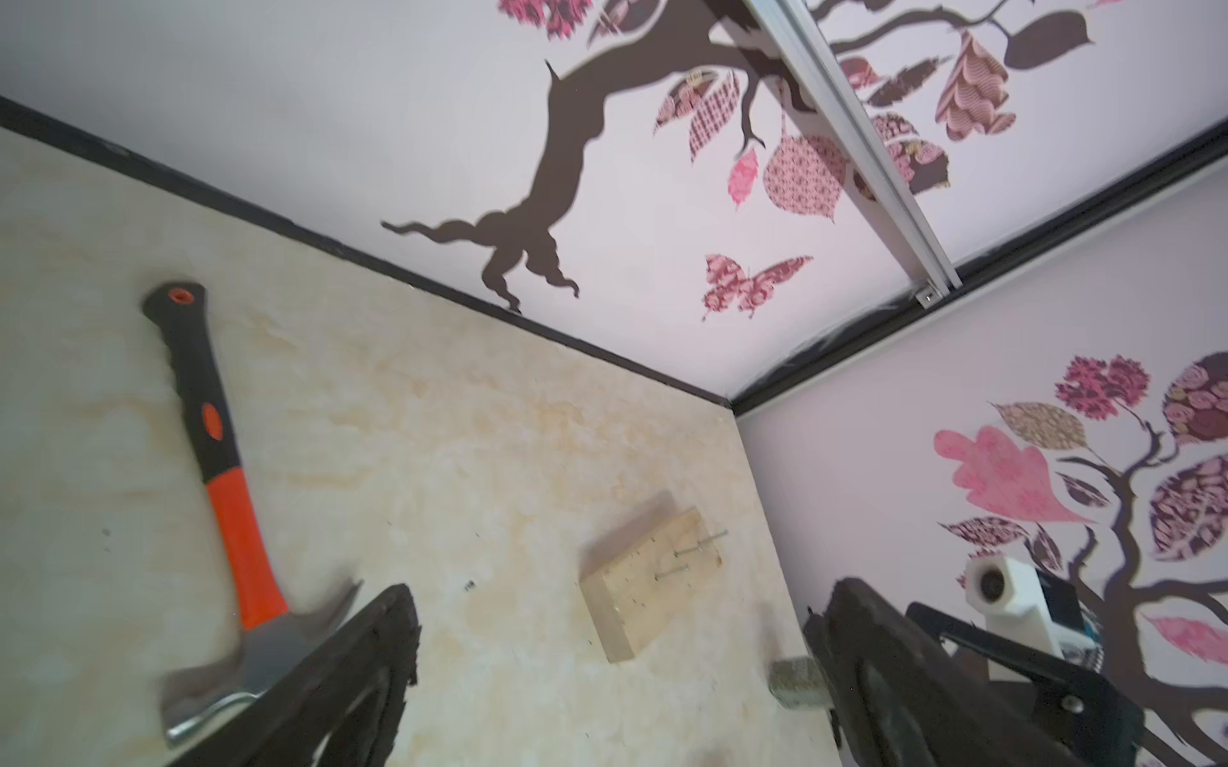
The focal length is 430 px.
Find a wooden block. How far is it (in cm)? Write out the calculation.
Position in the image: (633, 597)
Edges: (626, 549), (674, 615)
Size in the image = √((674 - 626)² + (615 - 549)²) = 82 px
True size ≈ 8.7 cm
Depth = focal length · true size / size in the image = 430 · 8.7 / 82 = 45.6 cm
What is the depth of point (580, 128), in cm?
43.7
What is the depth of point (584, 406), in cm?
58.9
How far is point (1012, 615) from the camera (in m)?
0.255
